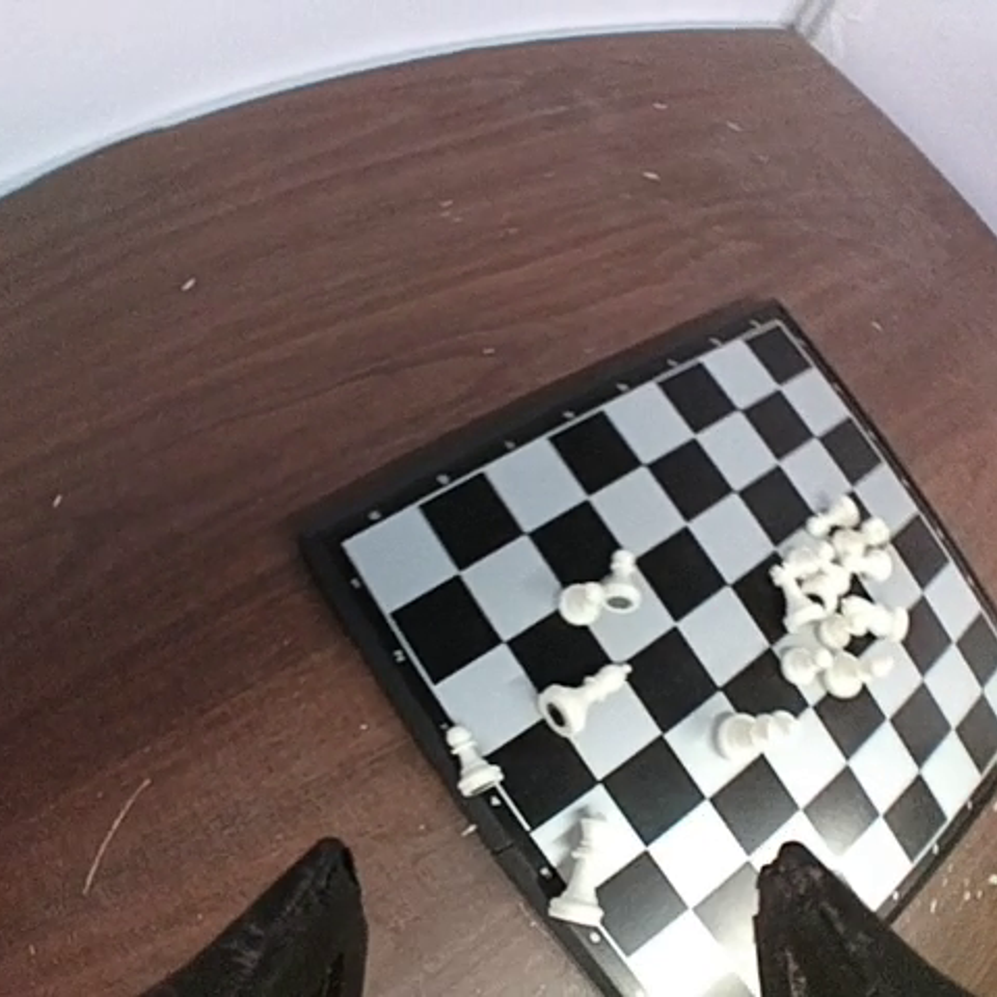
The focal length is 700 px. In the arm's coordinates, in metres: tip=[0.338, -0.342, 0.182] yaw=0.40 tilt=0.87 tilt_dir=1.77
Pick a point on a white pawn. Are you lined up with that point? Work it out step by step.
White pawn: at (482, 773)
Going straight down, the gripper lands at: (460, 840)
Offset right in the picture: about 0.005 m
Offset up in the picture: about 0.025 m
Picture right, in the arm's axes = (cos(yaw), sin(yaw)) = (cos(0.40), sin(0.40)) = (0.921, 0.389)
Picture up, in the arm's axes = (-sin(yaw), cos(yaw)) = (-0.389, 0.921)
Move = offset right * picture right + offset up * picture up = 0.005 * (0.921, 0.389) + 0.025 * (-0.389, 0.921) = (-0.005, 0.025) m
Target = tip + move = (0.338, -0.342) + (-0.005, 0.025) = (0.333, -0.317) m
Length of the move = sqrt((-0.005)^2 + 0.025^2) = 0.025 m
Lined up (within 0.02 m)? 0.025 >= 0.02, so no
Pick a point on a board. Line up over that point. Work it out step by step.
Board: at (690, 451)
Going straight down, the gripper lands at: (460, 840)
Offset right in the picture: about 0.093 m
Offset up in the picture: about 0.167 m
Picture right, in the arm's axes = (cos(yaw), sin(yaw)) = (cos(0.40), sin(0.40)) = (0.921, 0.389)
Picture up, in the arm's axes = (-sin(yaw), cos(yaw)) = (-0.389, 0.921)
Move = offset right * picture right + offset up * picture up = 0.093 * (0.921, 0.389) + 0.167 * (-0.389, 0.921) = (0.021, 0.190) m
Target = tip + move = (0.338, -0.342) + (0.021, 0.190) = (0.359, -0.152) m
Length of the move = sqrt(0.021^2 + 0.190^2) = 0.191 m
Lined up before moving (within 0.02 m)? 0.191 >= 0.02, so no
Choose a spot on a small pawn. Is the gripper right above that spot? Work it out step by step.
Small pawn: at (842, 514)
Going straight down, the gripper lands at: (460, 840)
Offset right in the picture: about 0.167 m
Offset up in the picture: about 0.140 m
Picture right, in the arm's axes = (cos(yaw), sin(yaw)) = (cos(0.40), sin(0.40)) = (0.921, 0.389)
Picture up, in the arm's axes = (-sin(yaw), cos(yaw)) = (-0.389, 0.921)
Move = offset right * picture right + offset up * picture up = 0.167 * (0.921, 0.389) + 0.140 * (-0.389, 0.921) = (0.099, 0.194) m
Target = tip + move = (0.338, -0.342) + (0.099, 0.194) = (0.437, -0.148) m
Length of the move = sqrt(0.099^2 + 0.194^2) = 0.218 m
Lined up (within 0.02 m)? 0.218 >= 0.02, so no
